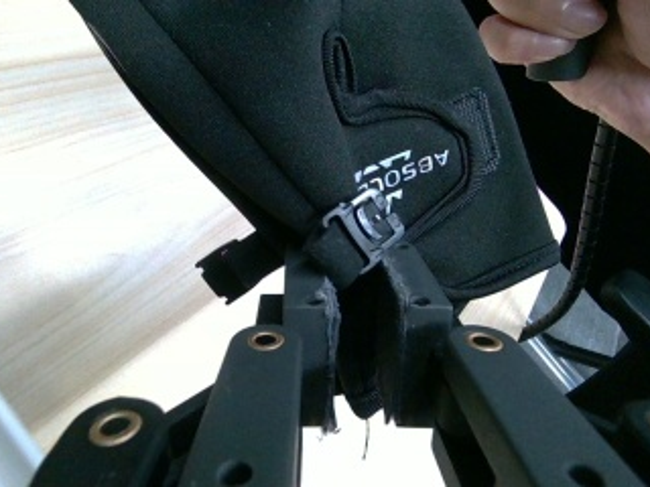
Please report the distance between the lens and the small clip seen at (364, 218).
approx. 9.4 cm
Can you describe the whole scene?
A black gripper with two jaws is holding a black fabric item that has a buckle, a strap and some pale lettering on it. Behind it is a light wood-grain surface. At the top right, part of a person's hand is holding something dark, and a dark cable runs down the right side.
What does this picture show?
It shows a black gripper grasping a piece of black fabric gear with a buckle on it, with a person's hand nearby.
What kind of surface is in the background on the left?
It's a light-coloured surface with a wood grain.
Please report the distance between the lens and the spot at pixel (388, 149).
approx. 10.6 cm
